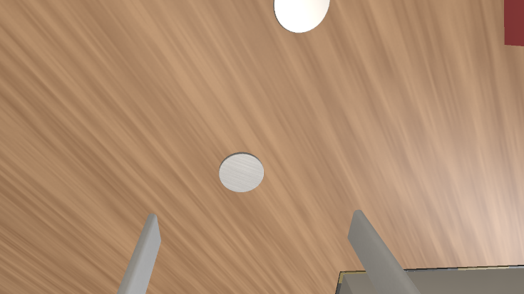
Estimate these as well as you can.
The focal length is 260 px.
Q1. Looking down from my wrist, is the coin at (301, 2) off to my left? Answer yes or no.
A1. No.

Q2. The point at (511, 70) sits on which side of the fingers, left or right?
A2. Right.

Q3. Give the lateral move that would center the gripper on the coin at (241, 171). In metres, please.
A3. Left: 0.005 meters.

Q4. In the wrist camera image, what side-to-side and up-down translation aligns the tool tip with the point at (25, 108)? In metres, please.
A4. Left: 0.098 meters, then up: 0.043 meters.

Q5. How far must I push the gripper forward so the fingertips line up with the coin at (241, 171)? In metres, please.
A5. 0.024 meters.

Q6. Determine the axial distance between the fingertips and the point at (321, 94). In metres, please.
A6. 0.026 meters.

